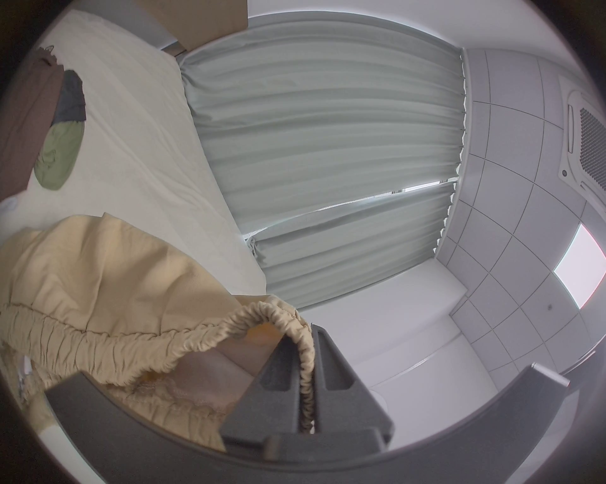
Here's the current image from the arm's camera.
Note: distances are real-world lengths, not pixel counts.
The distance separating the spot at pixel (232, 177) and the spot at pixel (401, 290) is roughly 2.43 m.
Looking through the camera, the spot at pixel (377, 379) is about 1.65 m away.
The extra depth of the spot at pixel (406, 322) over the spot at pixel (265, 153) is 0.73 m.
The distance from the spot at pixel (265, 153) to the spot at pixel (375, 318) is 2.17 m.
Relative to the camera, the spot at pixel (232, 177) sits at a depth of 1.07 m.
